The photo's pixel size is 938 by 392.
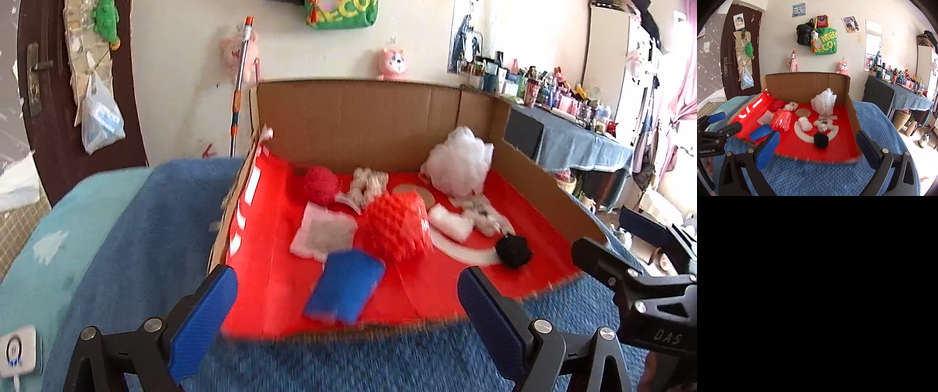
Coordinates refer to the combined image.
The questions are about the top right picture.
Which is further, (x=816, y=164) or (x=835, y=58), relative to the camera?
(x=835, y=58)

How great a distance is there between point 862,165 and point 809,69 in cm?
131.9

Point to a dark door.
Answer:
[729, 48]

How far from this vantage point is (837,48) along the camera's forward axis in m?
1.068

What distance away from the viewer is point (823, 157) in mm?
183

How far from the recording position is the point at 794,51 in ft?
3.623

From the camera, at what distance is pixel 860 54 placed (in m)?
1.092

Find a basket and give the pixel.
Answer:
(900, 118)

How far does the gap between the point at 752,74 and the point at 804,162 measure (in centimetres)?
156.1

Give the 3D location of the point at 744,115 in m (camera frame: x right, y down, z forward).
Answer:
(-0.259, 0.040, 0.247)

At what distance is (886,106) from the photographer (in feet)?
2.416

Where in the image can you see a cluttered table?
(908,93)

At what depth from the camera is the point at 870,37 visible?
0.930m

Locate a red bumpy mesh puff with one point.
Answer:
(781, 120)

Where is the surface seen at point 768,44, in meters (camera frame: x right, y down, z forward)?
(-0.810, -0.979, 1.123)

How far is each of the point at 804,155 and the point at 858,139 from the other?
0.462 feet

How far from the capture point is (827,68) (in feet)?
4.102

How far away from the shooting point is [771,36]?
104.5 centimetres

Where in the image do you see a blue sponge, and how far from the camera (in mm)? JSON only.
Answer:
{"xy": [761, 132], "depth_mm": 220}

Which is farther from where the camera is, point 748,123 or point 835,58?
point 835,58

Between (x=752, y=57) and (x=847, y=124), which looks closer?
(x=847, y=124)

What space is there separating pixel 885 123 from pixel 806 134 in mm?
295

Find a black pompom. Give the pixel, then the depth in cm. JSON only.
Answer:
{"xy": [820, 140], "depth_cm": 20.0}
